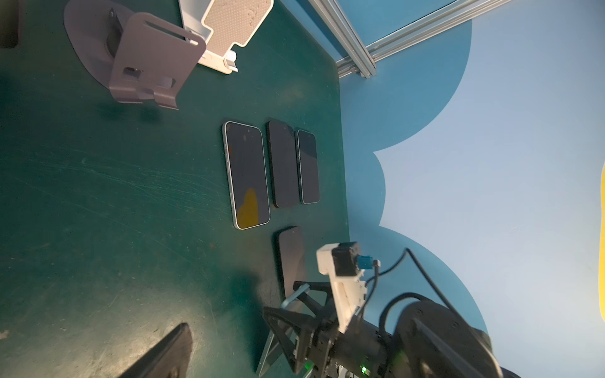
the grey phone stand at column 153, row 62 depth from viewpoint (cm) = 17.7
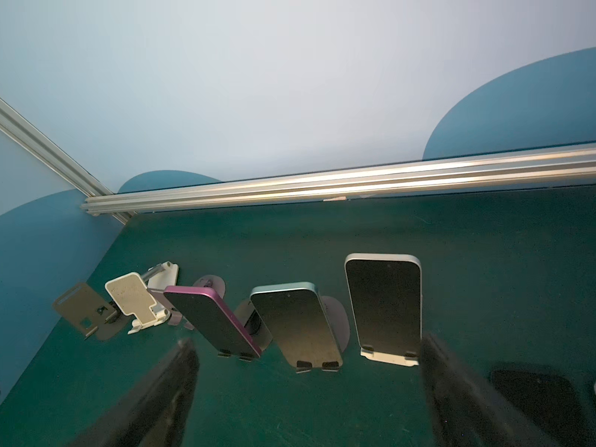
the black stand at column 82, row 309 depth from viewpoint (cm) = 45.8
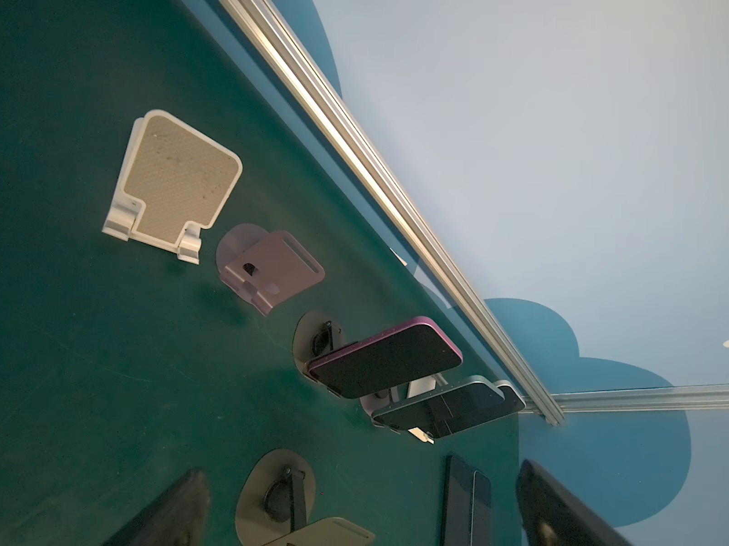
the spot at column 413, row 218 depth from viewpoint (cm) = 44.0
